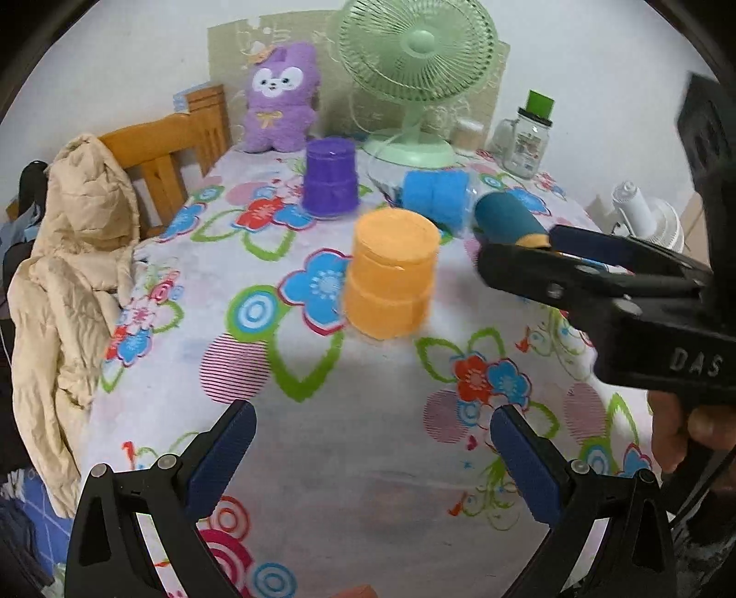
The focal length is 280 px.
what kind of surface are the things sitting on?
a table with a white floral cloth
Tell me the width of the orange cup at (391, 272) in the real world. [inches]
Roughly 2.2 inches.
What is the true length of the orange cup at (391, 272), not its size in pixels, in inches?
Roughly 3.6 inches.
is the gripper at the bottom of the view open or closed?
wide open
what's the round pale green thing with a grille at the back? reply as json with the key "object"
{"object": "fan"}
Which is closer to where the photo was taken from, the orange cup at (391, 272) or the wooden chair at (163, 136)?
The orange cup.
